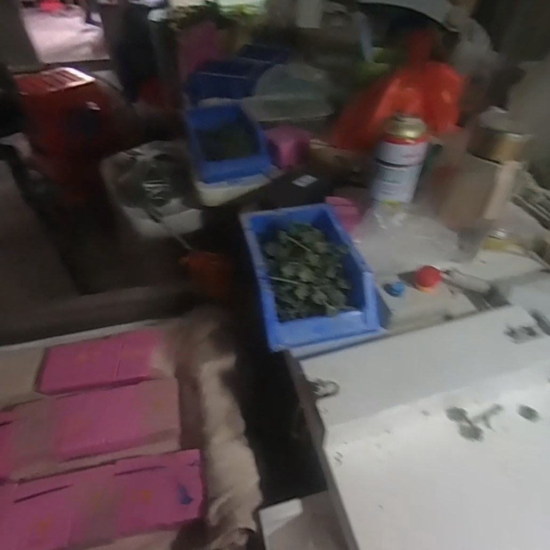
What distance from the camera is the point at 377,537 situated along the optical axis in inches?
11.81

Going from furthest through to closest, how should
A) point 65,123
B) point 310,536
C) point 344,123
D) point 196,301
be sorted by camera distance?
point 65,123, point 344,123, point 196,301, point 310,536

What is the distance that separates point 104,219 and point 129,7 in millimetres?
1743

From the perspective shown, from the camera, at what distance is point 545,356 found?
377 mm

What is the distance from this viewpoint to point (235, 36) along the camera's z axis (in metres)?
1.12

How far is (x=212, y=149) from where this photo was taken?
24.38 inches

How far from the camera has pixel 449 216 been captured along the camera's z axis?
534mm

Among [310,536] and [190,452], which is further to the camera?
[190,452]

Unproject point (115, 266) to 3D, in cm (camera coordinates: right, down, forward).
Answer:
(-47.9, -2.5, 112.5)

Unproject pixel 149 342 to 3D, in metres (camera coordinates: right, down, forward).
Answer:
(-0.181, 0.097, 0.541)

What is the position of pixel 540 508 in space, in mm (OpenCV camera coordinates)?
(292, 257, 413)

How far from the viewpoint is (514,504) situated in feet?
1.45

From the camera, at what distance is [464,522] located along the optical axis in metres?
0.50

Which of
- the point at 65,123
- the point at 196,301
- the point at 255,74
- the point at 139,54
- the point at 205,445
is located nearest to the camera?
the point at 205,445

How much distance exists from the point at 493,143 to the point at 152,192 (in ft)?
1.74

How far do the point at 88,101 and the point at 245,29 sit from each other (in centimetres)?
67.8

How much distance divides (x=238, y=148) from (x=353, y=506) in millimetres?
531

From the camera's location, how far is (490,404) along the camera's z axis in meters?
0.37

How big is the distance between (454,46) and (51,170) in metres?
1.35

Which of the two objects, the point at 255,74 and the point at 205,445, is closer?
the point at 205,445

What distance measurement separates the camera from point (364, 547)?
0.971 feet

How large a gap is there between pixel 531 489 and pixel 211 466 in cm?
35.7

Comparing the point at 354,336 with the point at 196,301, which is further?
the point at 196,301
